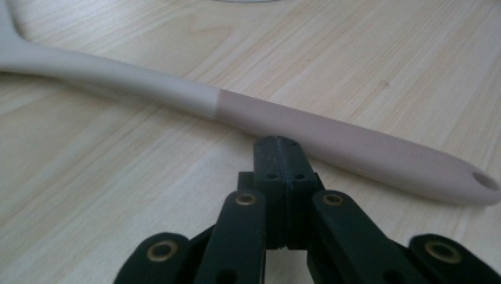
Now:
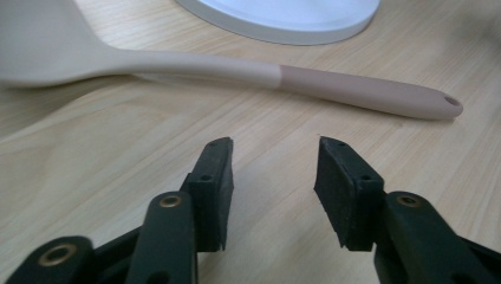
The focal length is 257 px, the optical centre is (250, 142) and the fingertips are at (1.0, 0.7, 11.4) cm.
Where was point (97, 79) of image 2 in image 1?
[7, 75]
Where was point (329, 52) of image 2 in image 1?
[300, 7]
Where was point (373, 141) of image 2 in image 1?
[355, 106]
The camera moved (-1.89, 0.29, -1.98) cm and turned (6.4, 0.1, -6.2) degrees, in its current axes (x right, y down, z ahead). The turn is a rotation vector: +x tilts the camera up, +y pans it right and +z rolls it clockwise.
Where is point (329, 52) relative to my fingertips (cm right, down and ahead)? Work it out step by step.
Same point in image 1: (300, 7)
Lens distortion: small
Corrected for the turn = (300, 7) rotated by (-6.4, -0.1, 6.2) degrees = (309, 47)
Disparity in x = 309 - 329 = -20 px
Pixels from centre = 309 - 250 = 59 px
Depth = (focal length * move right - pixels from centre * move ahead) / disparity = (257 * (-1.89) - 59 * (-1.98)) / (-20) = (-485.73 - (-116.82)) / (-20) = -368.91 / (-20) = 18.4 cm
Right of the camera = (x - centre x) * depth / focal length = (329 - 250) * 18.4 / 257 = 5.7 cm
Down from the camera = (y - centre y) * depth / focal length = (52 - 142) * 18.4 / 257 = -6.4 cm
From the fingertips = (right, down, depth) - fingertips = (5.7, -6.4, 18.4) - (1.0, 0.7, 11.4) = (4.7, -7.1, 7.0) cm
Is that point where the fingertips would close? no
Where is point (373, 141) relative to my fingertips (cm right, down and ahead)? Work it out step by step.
Same point in image 1: (355, 106)
Lens distortion: small
Corrected for the turn = (355, 106) rotated by (-6.4, -0.1, 6.2) degrees = (355, 146)
Disparity in x = 355 - 373 = -18 px
Pixels from centre = 355 - 250 = 105 px
Depth = (focal length * move right - pixels from centre * move ahead) / disparity = (257 * (-1.89) - 105 * (-1.98)) / (-18) = (-485.73 - (-207.9)) / (-18) = -277.83 / (-18) = 15.4 cm
Right of the camera = (x - centre x) * depth / focal length = (373 - 250) * 15.4 / 257 = 7.4 cm
Down from the camera = (y - centre y) * depth / focal length = (141 - 142) * 15.4 / 257 = -0.1 cm
From the fingertips = (right, down, depth) - fingertips = (7.4, -0.1, 15.4) - (1.0, 0.7, 11.4) = (6.4, -0.8, 4.0) cm
Is that point where the fingertips would close? no
